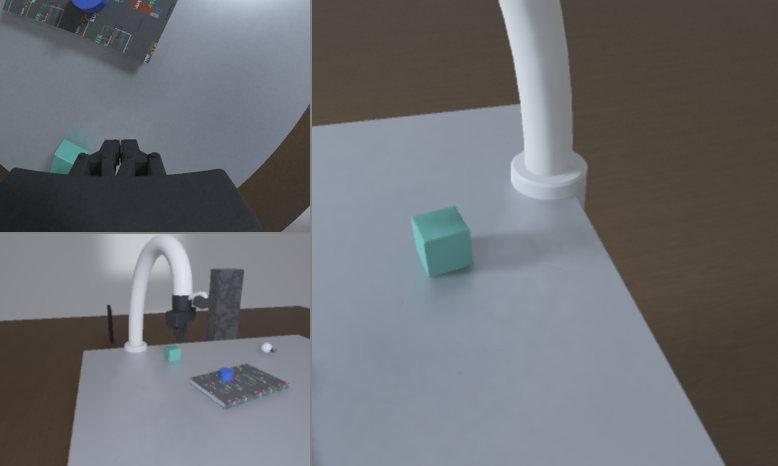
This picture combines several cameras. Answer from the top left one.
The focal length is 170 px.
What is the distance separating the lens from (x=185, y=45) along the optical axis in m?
0.211

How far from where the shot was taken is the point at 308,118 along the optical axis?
137.0 centimetres

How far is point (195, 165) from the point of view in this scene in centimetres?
28.9

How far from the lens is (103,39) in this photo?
0.183 metres

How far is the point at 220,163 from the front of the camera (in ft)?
0.968

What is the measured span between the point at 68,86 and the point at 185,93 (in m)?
0.162

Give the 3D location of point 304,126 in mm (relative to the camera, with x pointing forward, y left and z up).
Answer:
(1400, -1619, -153)

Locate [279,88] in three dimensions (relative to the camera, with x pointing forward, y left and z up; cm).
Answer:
(25.3, -22.1, 4.1)

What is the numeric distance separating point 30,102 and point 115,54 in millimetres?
151

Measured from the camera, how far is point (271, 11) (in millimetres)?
200

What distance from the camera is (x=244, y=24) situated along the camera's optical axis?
206 millimetres

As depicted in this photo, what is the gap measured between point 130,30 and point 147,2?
0.133 feet

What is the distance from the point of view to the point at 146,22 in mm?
181

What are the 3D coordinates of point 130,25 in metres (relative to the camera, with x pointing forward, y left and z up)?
(0.181, 0.026, 0.105)

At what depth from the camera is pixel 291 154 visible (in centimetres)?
152.3

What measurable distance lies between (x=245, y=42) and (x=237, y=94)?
3.15 inches

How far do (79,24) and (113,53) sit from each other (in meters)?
0.057
